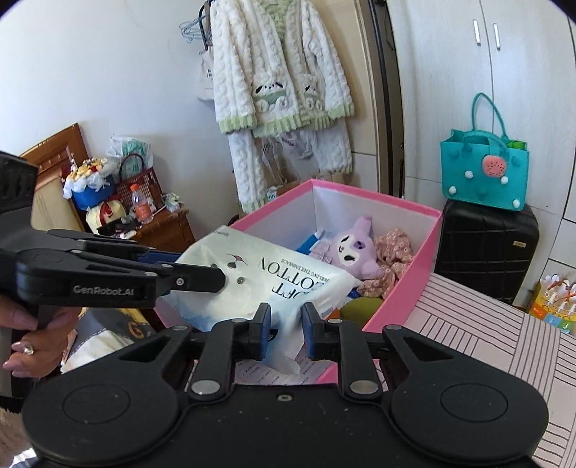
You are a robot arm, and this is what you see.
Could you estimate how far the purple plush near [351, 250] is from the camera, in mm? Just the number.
322
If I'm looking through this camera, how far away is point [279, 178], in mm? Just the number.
1580
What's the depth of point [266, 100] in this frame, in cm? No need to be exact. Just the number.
84
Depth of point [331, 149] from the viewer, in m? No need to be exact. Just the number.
1.17
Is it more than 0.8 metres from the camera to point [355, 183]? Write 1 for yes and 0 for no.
1
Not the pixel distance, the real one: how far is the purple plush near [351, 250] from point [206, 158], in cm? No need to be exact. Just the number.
133
